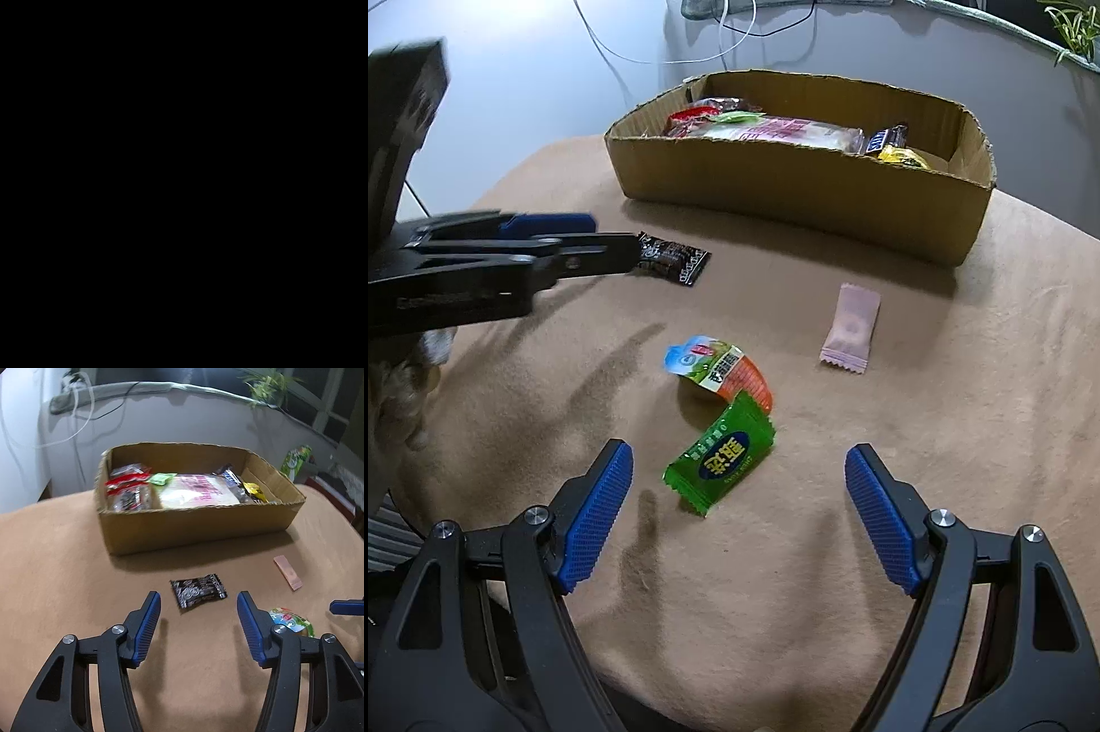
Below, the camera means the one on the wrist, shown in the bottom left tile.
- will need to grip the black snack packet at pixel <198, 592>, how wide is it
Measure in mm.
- 24 mm
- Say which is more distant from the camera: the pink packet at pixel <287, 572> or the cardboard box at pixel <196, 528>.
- the pink packet
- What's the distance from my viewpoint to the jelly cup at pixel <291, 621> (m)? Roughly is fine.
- 0.13 m
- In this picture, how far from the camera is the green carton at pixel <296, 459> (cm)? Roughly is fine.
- 72 cm
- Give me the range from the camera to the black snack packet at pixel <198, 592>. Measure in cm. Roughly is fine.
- 16 cm
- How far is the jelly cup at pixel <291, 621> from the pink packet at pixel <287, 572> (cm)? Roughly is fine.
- 8 cm
